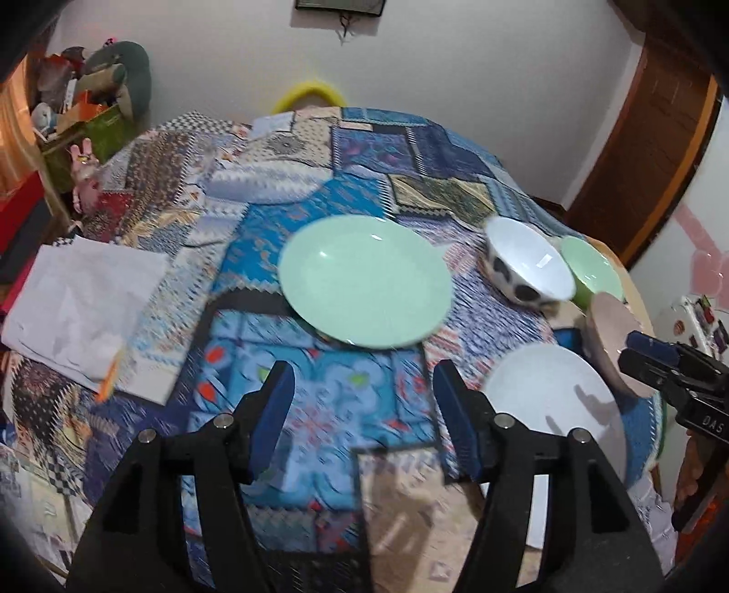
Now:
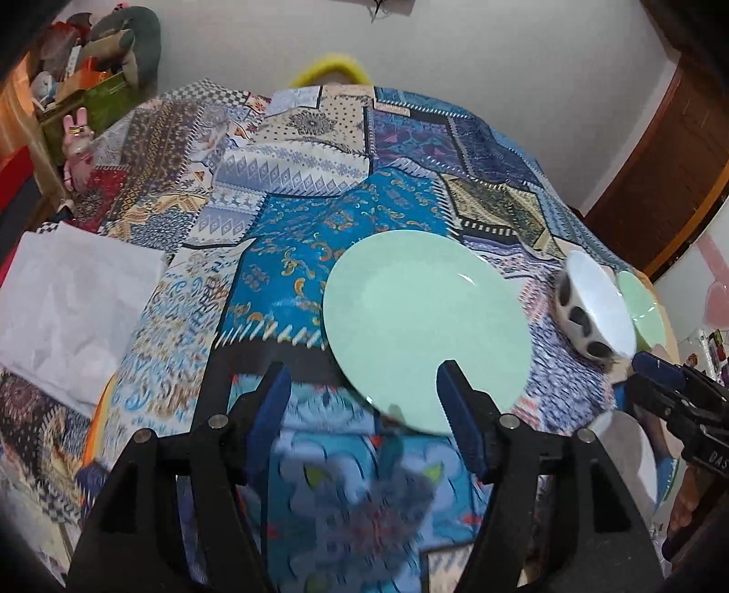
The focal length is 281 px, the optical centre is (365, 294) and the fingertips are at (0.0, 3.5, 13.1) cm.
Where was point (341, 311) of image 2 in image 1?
[293, 269]
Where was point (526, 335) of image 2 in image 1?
[448, 284]
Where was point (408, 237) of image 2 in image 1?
[345, 219]
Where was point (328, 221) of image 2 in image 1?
[290, 215]
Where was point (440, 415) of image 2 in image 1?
[363, 335]
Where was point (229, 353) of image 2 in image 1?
[216, 302]
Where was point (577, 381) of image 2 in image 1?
[502, 319]
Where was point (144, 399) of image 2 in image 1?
[151, 341]
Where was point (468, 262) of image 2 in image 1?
[398, 234]
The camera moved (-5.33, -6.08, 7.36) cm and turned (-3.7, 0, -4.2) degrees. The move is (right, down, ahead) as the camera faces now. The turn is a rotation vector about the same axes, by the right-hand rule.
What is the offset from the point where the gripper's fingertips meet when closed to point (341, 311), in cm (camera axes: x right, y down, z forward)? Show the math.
Match in image 1: (293, 269)
Lens distortion: small
Corrected for the turn = (293, 269) rotated by (3.7, 0, 4.2) degrees = (295, 245)
Shift in y = 245 - 311 = -66 px
Pixels from centre = 245 - 294 = -49 px
Depth = (focal length * move down - pixels from centre * move ahead) / shift = (281 * (-6.08) - (-49) * 7.36) / (-66) = (-1708.48 - (-360.64)) / (-66) = -1347.84 / (-66) = 20.4 cm
Right of the camera = (x - centre x) * depth / focal length = (341 - 365) * 20.4 / 281 = -1.7 cm
Down from the camera = (y - centre y) * depth / focal length = (311 - 294) * 20.4 / 281 = 1.2 cm
From the fingertips = (right, down, depth) - fingertips = (-1.7, 1.2, 20.4) - (0.0, 3.5, 13.1) = (-1.7, -2.3, 7.3) cm
Would the fingertips close on that exact spot? no
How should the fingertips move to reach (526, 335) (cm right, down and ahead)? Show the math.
Match in image 1: (448, 284)
Lens distortion: too large to triangulate
Estimated depth ~ 22.0 cm
Right of the camera ~ 14.5 cm
Down from the camera ~ 3.7 cm
From the fingertips = (right, down, depth) - fingertips = (14.5, 3.7, 22.0) - (0.0, 3.5, 13.1) = (14.5, 0.2, 8.9) cm
Would the fingertips close on that exact spot? no
